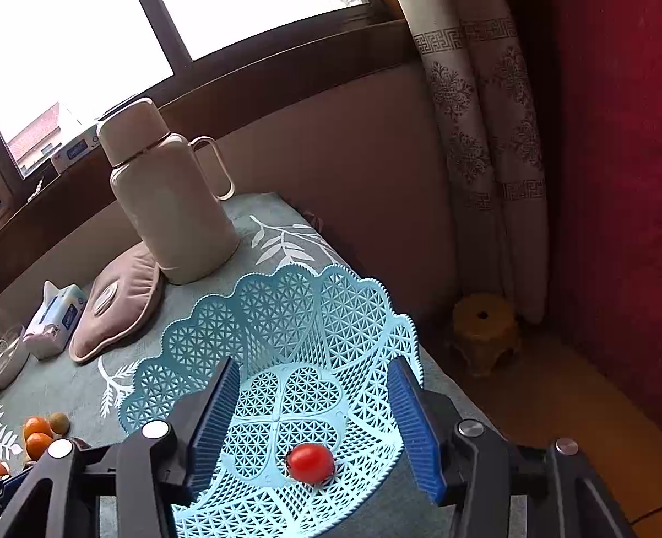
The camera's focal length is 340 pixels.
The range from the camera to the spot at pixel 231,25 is 620 mm.
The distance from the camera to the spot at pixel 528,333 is 951 mm.
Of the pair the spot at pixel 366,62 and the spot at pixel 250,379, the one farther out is the spot at pixel 366,62.
